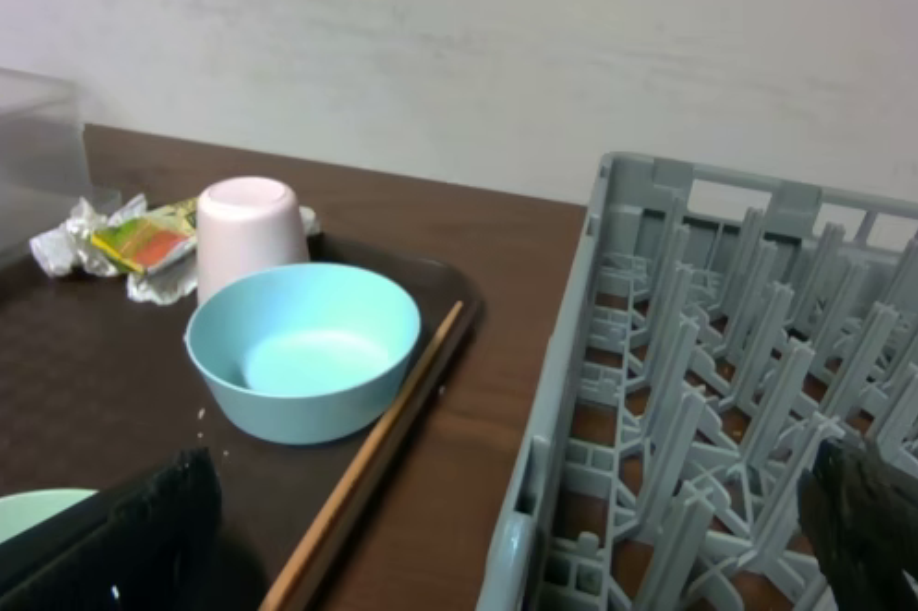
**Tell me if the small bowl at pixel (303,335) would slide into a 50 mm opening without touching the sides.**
no

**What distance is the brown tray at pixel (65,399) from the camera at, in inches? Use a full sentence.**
The brown tray at pixel (65,399) lies at roughly 12.3 in from the camera.

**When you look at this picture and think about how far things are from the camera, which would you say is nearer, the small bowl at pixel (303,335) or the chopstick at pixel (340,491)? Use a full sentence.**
Looking at the small bowl at pixel (303,335) and the chopstick at pixel (340,491), the camera sits closer to the chopstick.

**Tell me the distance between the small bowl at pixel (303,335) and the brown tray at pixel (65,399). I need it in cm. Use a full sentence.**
Between the small bowl at pixel (303,335) and the brown tray at pixel (65,399), the distance is 12.5 cm.

